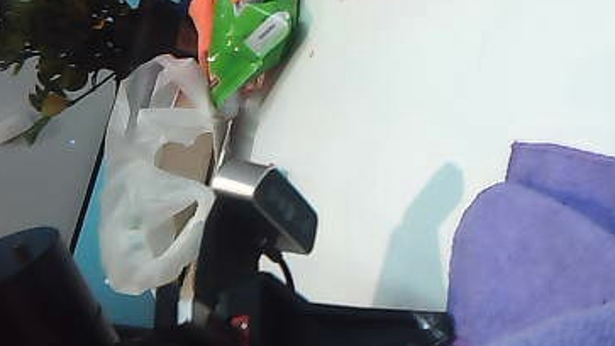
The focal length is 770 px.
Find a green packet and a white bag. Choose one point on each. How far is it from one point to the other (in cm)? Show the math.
Green packet: at (254, 26), depth ≈ 72.0 cm
White bag: at (146, 255), depth ≈ 78.0 cm
Gap in the image plane ≈ 25.3 cm
Depth gap = 78.0 - 72.0 = 6.0 cm
Straight-line distance = sqrt(gap in the image plane^2 + depth gap^2) = sqrt(25.3^2 + 6.0^2) = 26.0 cm
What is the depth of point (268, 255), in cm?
38.8
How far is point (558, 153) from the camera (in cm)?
34.7
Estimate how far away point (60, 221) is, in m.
2.67
